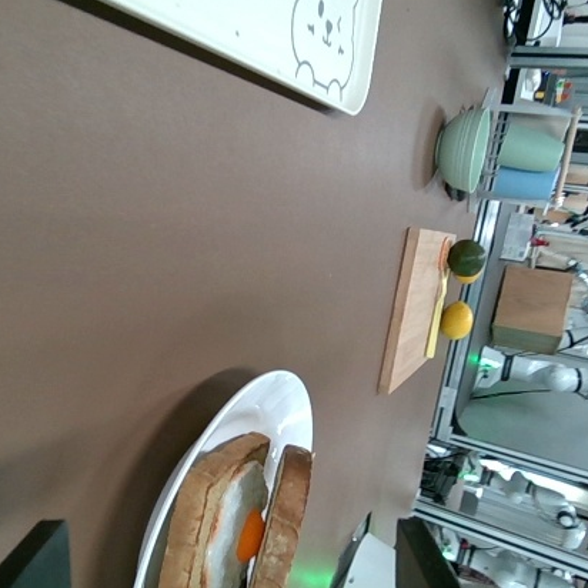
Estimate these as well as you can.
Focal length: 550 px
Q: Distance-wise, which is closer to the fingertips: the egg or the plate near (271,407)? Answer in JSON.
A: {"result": "egg"}
